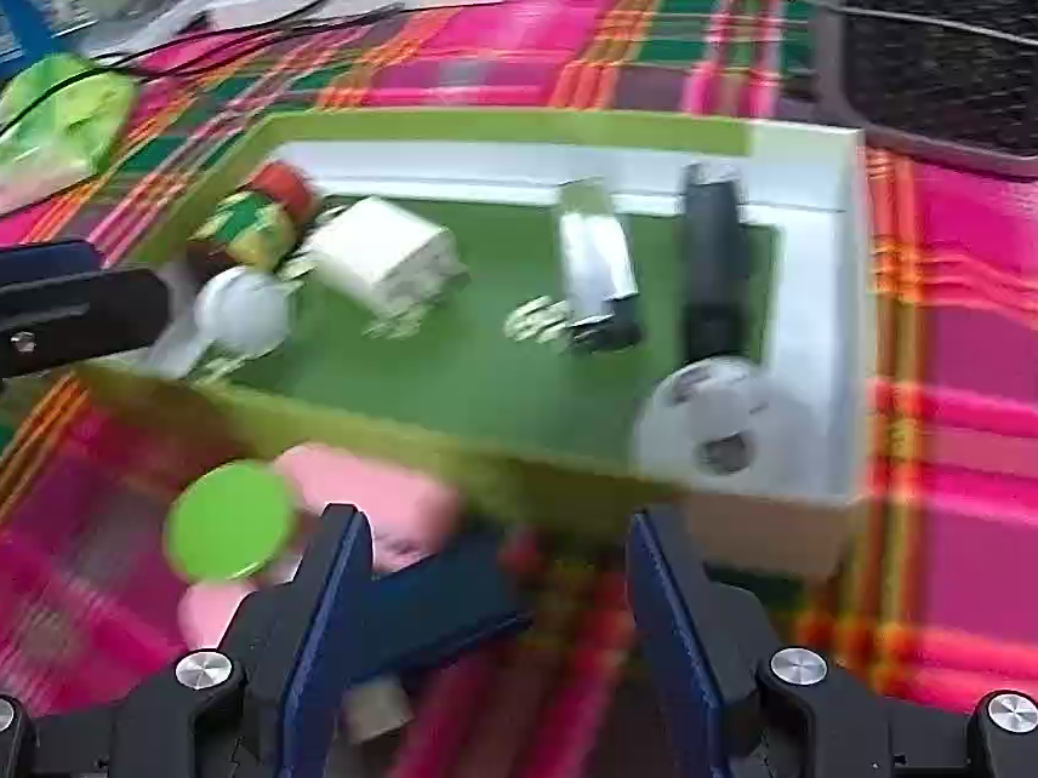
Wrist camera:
The distance from the camera to the white charger block at (378, 255) is 242 millimetres.
The real-world width of the white charger block at (378, 255) is close to 47 millimetres.
